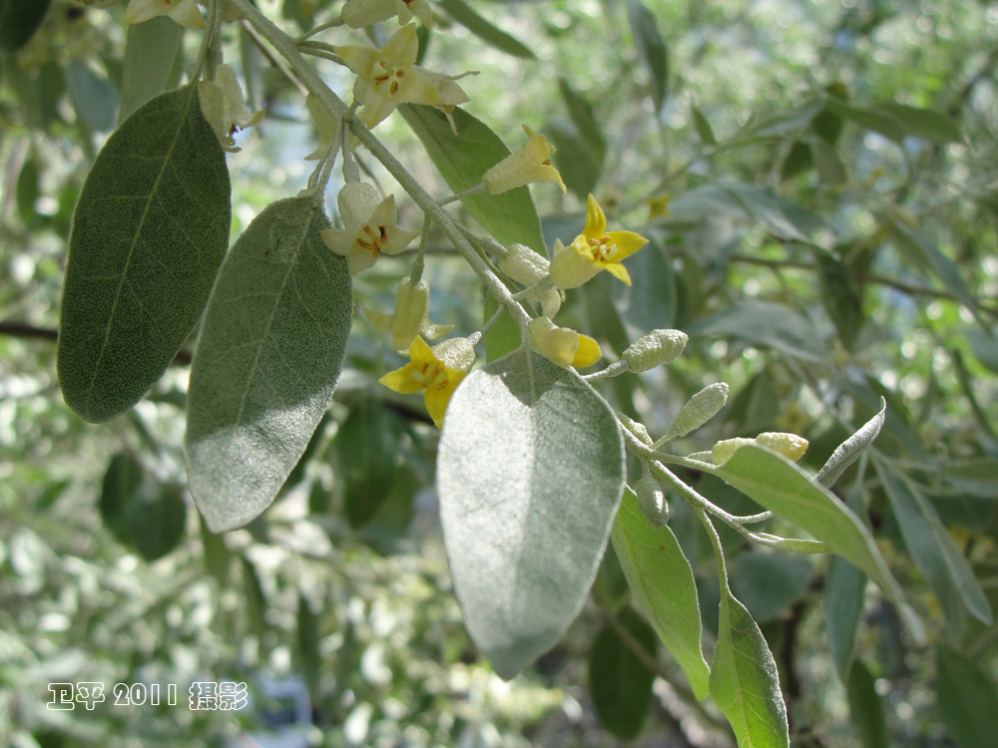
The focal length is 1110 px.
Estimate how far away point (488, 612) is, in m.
0.088
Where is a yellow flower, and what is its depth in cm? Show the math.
Location: (389, 76)
Edge pixels: (334, 48), (440, 102)
Size in the image = √((440 - 334)² + (102 - 48)²) = 119 px
Real size ≈ 1.3 cm
Distance from the camera = focal length · real size / size in the image = 1110 · 1.3 / 119 = 12.1 cm
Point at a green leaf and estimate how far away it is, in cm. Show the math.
Location: (265, 360)
Edge pixels: (218, 531), (307, 192)
Size in the image = √((307 - 218)² + (531 - 192)²) = 350 px
Real size ≈ 3.4 cm
Distance from the camera = focal length · real size / size in the image = 1110 · 3.4 / 350 = 10.8 cm
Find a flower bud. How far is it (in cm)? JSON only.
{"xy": [655, 349], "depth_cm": 11.7}
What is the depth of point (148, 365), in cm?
11.8
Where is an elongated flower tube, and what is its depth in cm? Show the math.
Location: (594, 251)
Edge pixels: (551, 277), (633, 231)
Size in the image = √((633 - 551)² + (277 - 231)²) = 94 px
Real size ≈ 1.0 cm
Distance from the camera = focal length · real size / size in the image = 1110 · 1.0 / 94 = 11.8 cm
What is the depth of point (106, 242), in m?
0.119
